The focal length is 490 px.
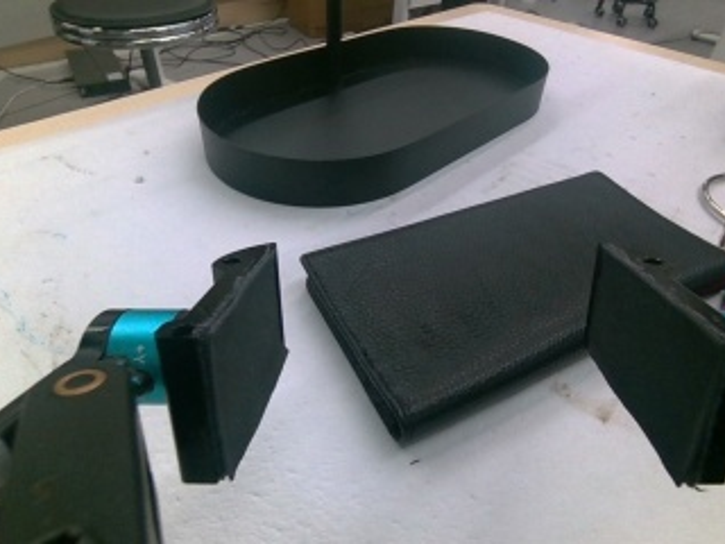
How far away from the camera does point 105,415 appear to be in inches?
2.47

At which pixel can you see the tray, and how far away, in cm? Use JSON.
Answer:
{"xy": [365, 116], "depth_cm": 37.3}

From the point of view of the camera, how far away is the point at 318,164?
0.262 meters

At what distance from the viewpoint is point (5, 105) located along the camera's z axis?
1806 millimetres

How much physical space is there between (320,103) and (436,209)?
0.161 metres

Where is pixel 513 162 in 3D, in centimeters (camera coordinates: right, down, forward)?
(10.2, -7.4, 32.5)

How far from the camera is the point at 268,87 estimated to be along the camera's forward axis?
372 mm

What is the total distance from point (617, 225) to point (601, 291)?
17.1cm

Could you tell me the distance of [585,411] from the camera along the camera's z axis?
0.601ft

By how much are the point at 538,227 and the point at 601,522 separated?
13.7cm

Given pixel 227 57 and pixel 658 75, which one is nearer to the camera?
pixel 658 75

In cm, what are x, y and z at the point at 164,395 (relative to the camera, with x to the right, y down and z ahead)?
(-3.2, 2.0, 8.1)

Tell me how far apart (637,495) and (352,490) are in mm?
96

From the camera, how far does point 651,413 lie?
0.081 m

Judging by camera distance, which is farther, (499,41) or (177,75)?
(177,75)

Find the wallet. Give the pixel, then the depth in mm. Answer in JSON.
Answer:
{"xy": [501, 286], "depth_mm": 212}

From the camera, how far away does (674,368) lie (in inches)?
2.93

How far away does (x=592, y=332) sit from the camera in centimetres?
10.5

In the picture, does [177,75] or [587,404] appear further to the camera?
[177,75]
